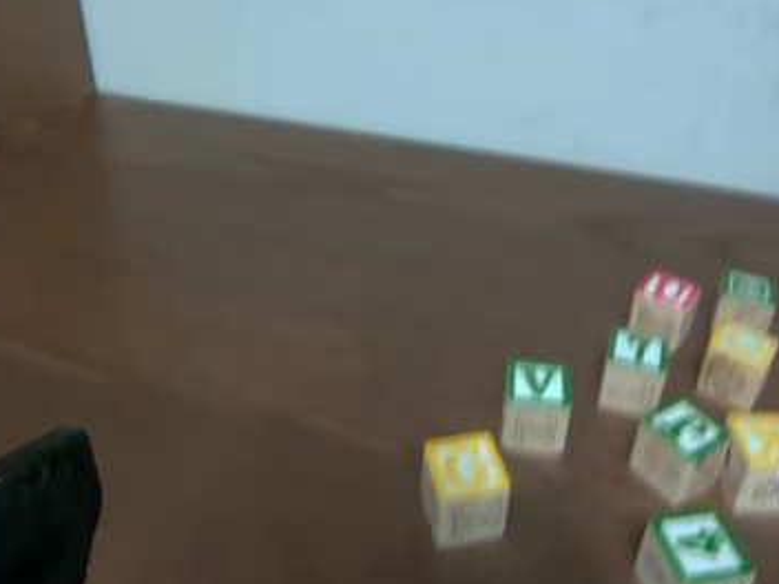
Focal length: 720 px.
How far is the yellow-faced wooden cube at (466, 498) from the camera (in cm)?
29.1
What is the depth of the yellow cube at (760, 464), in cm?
31.9
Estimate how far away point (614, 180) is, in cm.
60.9
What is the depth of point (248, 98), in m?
0.697
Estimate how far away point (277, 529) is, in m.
0.303
